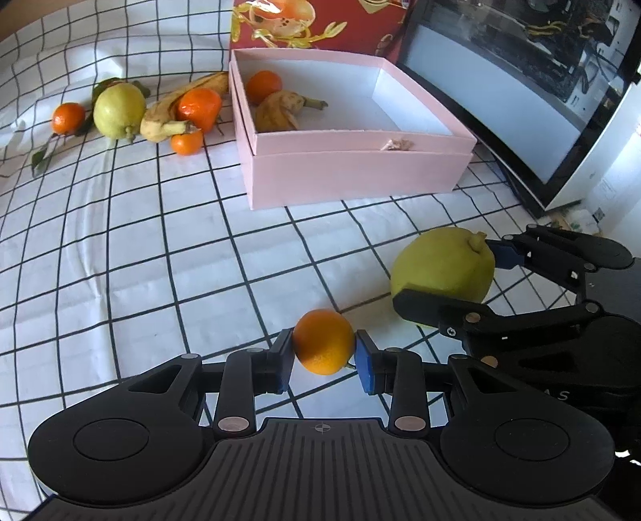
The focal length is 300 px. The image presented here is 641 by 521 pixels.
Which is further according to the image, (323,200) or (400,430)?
(323,200)

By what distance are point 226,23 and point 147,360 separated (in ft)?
1.491

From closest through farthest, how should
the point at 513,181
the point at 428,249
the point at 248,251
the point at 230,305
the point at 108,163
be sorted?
the point at 428,249, the point at 230,305, the point at 248,251, the point at 108,163, the point at 513,181

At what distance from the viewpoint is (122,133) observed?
0.231m

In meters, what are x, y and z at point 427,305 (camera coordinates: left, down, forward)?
(-0.055, 0.021, 0.148)

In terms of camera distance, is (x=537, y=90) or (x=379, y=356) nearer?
(x=379, y=356)

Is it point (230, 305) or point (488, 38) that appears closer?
point (230, 305)

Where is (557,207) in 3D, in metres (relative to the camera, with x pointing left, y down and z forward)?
(-0.317, -0.075, 0.303)

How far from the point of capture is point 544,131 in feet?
0.795

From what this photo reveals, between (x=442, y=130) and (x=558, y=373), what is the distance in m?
0.258

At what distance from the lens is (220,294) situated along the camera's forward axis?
17.9 centimetres

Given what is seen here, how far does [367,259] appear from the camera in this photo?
0.701 ft

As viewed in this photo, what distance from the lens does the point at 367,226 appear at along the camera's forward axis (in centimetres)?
23.1

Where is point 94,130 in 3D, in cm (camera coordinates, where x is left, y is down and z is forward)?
(26.6, -15.7, 25.2)

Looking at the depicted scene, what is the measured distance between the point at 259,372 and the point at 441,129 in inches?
11.08

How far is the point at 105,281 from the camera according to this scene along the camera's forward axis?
0.165 m

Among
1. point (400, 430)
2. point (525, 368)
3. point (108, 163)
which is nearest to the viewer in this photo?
point (400, 430)

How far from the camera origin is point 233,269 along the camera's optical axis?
0.623 feet

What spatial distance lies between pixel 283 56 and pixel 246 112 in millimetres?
168

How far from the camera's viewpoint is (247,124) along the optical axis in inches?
7.42

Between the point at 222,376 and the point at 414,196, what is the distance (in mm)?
234

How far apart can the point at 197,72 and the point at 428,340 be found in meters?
0.424

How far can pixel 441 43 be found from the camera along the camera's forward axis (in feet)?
1.056
